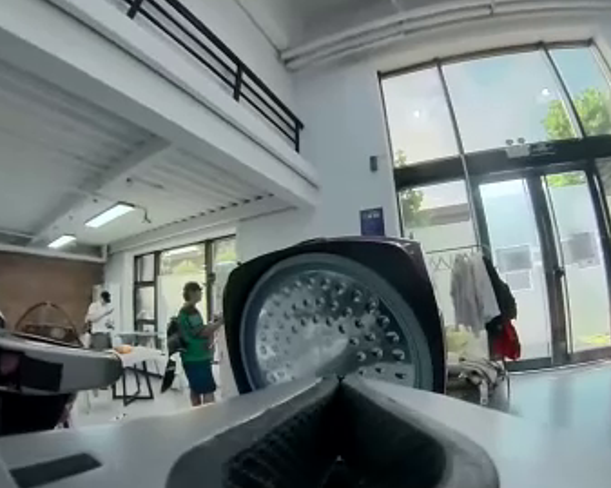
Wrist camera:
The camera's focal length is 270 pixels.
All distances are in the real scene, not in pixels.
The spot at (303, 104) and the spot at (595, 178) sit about 4.1 meters from each other.
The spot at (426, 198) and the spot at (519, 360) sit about 2.2 meters from each other.
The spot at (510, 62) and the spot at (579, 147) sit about 1.6 meters from each other.
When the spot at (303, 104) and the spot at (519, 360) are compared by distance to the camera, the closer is the spot at (519, 360).
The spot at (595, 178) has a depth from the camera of 2.2 meters.
